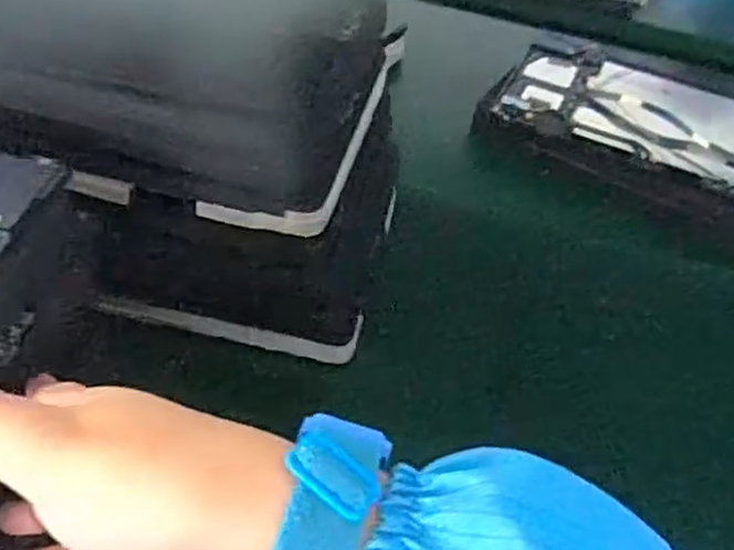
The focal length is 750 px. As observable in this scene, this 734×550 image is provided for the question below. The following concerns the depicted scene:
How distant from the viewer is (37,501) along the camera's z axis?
0.198m

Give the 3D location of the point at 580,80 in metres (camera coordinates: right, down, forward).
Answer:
(0.185, -0.169, 0.632)

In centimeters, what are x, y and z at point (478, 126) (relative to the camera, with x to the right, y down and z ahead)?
(9.0, -12.0, 59.1)

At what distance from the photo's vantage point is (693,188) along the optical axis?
1.772 feet

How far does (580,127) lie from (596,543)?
44.5cm

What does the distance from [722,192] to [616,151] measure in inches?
3.21

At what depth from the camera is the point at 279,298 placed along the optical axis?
0.422 m

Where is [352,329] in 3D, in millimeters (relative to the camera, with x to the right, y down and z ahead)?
(-8, 30, 432)

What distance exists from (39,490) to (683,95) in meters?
0.576

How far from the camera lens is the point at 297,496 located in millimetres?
196

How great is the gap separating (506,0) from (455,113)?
23.1 centimetres

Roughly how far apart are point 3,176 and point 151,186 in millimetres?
77

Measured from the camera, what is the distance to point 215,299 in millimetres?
416

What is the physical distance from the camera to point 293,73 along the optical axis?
0.364 metres

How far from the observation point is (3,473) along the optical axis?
0.654ft

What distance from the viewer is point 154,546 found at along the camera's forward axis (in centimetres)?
19.9

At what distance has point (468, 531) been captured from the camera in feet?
0.629
